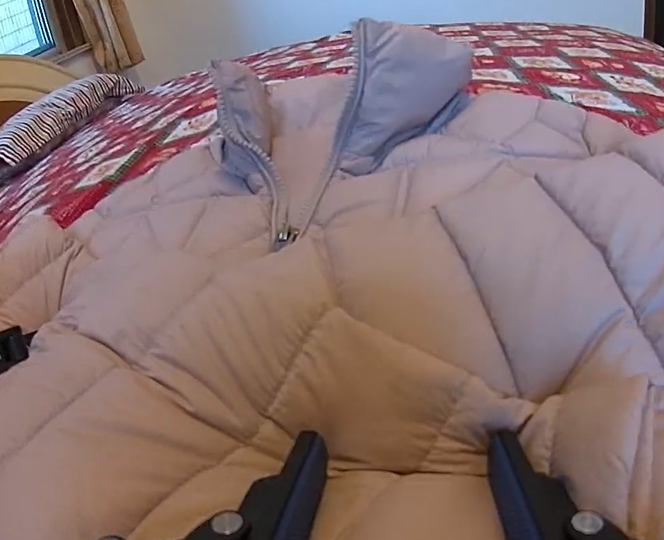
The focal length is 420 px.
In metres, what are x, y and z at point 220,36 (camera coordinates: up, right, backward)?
(1.187, -0.599, -1.841)

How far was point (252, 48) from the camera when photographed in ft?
6.155

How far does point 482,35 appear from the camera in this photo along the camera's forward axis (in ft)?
2.429

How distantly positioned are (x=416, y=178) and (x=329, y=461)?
0.470 ft

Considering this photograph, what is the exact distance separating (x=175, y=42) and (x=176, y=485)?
2.302 m

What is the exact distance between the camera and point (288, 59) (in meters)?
0.830

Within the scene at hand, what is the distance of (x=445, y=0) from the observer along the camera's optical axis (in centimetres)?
160.8

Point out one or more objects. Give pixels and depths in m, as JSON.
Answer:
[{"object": "puffer jacket", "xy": [388, 309], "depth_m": 0.125}]

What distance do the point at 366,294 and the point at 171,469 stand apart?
7.9 cm

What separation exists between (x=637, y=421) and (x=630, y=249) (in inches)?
2.62

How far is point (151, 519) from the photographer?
0.294 feet

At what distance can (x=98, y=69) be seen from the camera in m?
1.541

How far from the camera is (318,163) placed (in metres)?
0.249

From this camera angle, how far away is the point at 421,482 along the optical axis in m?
0.095

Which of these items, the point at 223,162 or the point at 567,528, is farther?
the point at 223,162

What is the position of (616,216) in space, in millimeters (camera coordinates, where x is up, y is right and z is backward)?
(24, 101, -127)

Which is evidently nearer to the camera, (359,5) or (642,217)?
(642,217)

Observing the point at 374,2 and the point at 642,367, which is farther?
the point at 374,2
